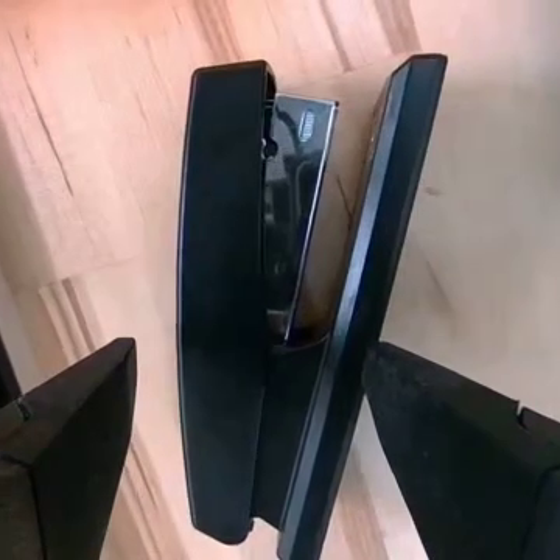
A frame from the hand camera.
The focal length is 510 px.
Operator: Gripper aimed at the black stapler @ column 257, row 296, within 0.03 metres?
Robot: yes
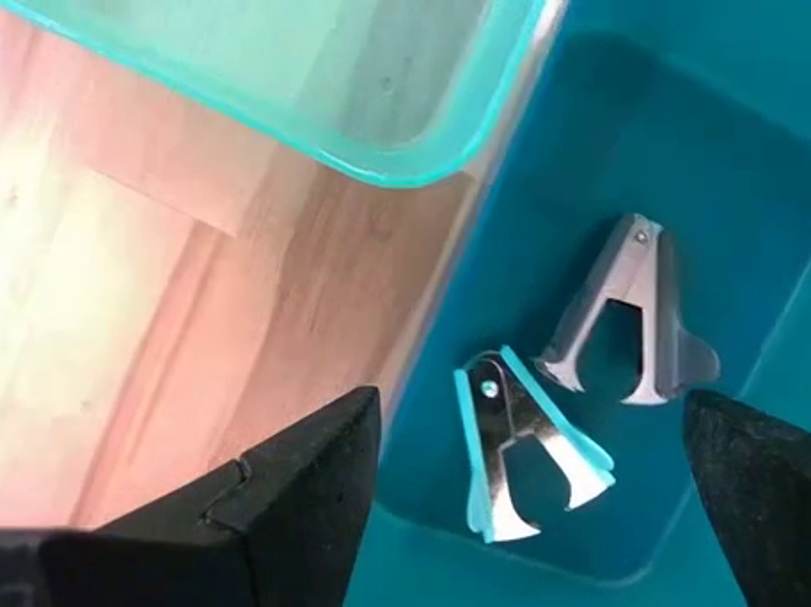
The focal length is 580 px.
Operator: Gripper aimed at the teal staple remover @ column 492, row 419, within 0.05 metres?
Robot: yes
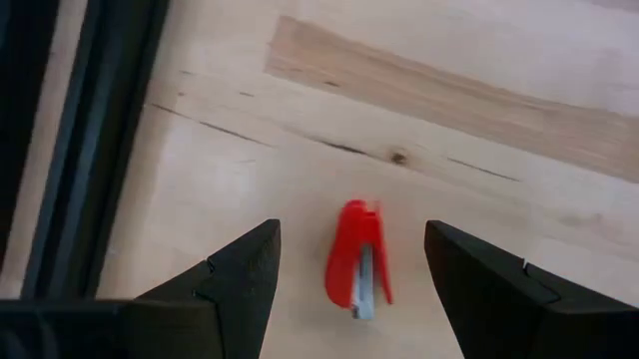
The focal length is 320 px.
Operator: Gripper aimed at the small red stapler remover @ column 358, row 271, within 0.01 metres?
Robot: no
